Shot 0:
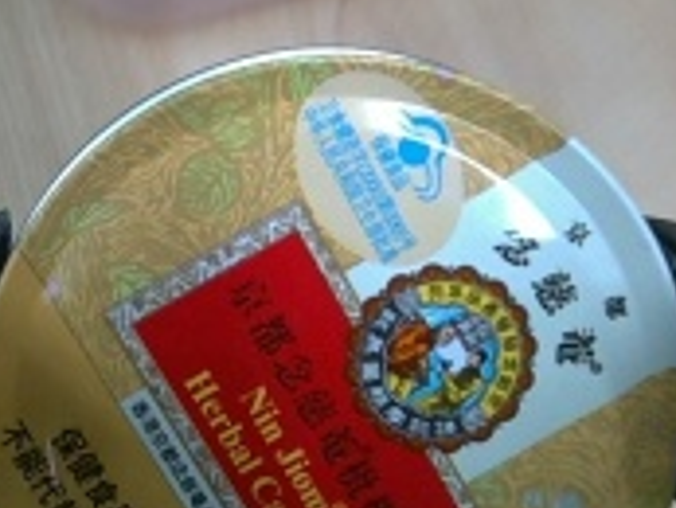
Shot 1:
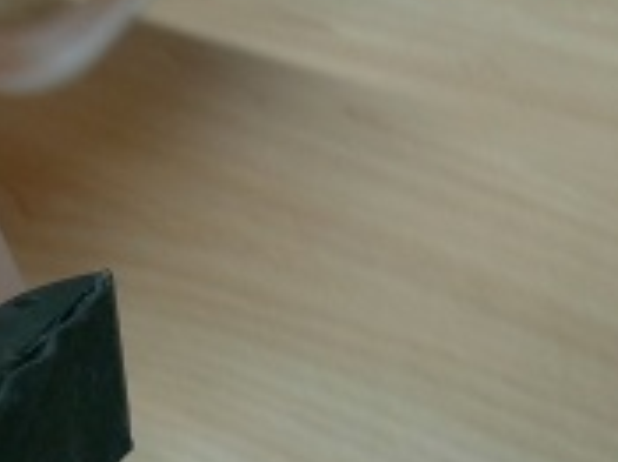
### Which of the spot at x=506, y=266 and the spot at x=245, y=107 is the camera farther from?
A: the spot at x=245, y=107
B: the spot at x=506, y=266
A: the spot at x=245, y=107

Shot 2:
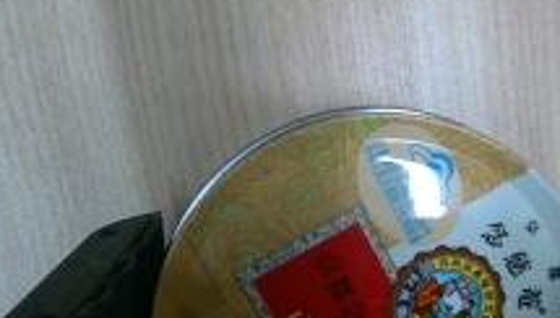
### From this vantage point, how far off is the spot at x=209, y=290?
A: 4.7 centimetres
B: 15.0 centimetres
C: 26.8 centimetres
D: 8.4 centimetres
D: 8.4 centimetres

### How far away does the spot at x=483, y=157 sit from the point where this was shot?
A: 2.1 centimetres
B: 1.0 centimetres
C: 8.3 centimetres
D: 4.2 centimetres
C: 8.3 centimetres

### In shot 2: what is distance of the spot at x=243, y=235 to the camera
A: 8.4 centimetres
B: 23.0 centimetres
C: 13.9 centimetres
A: 8.4 centimetres

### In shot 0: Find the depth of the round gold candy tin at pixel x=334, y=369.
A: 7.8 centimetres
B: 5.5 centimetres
A: 7.8 centimetres

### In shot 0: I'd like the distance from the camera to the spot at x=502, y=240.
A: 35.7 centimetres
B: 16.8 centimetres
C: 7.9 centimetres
C: 7.9 centimetres

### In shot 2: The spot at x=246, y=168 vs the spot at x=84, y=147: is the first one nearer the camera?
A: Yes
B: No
A: Yes

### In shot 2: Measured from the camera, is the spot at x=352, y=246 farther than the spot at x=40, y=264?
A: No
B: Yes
A: No

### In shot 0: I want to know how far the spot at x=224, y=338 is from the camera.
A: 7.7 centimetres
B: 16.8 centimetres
A: 7.7 centimetres

